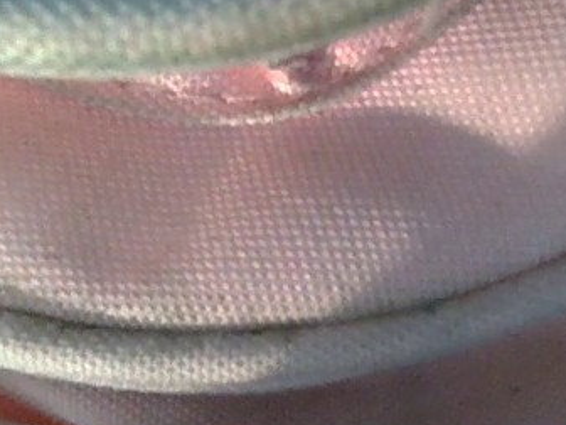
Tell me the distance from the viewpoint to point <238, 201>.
around 7.6 cm
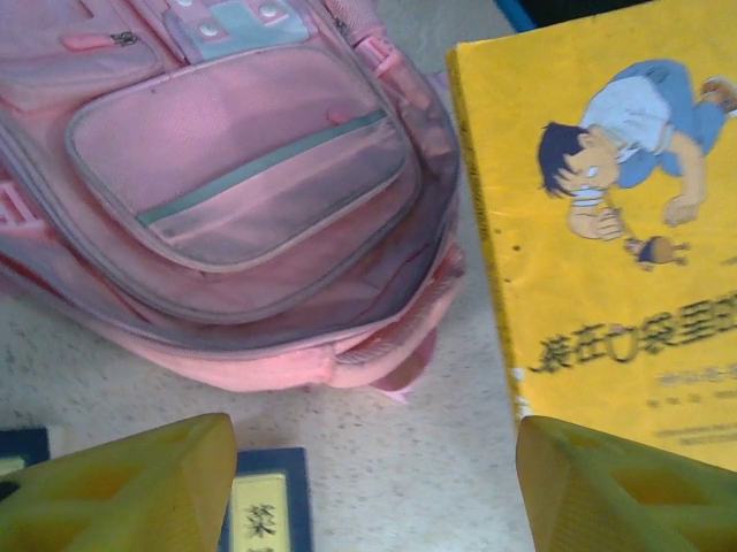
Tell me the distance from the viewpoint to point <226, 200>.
around 26.6 cm
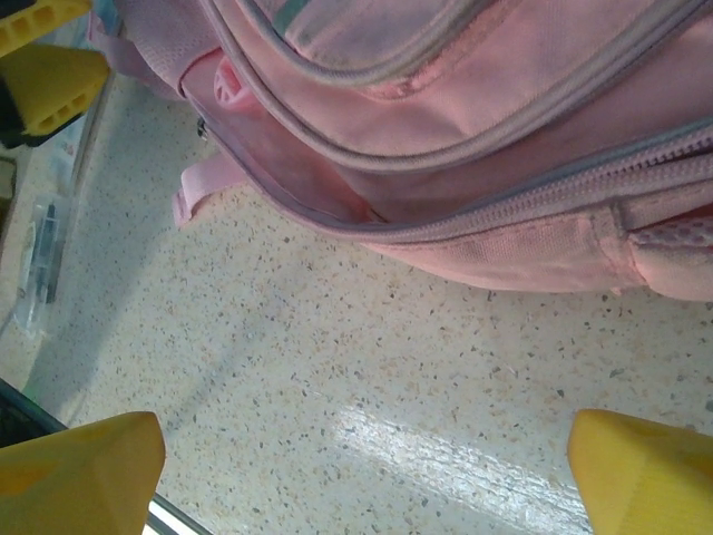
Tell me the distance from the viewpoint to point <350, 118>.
around 16.2 cm
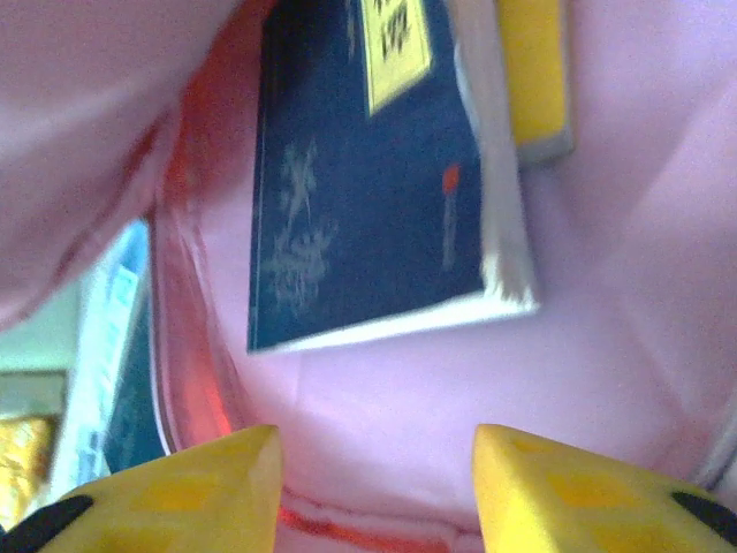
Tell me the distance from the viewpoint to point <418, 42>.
around 14.9 cm
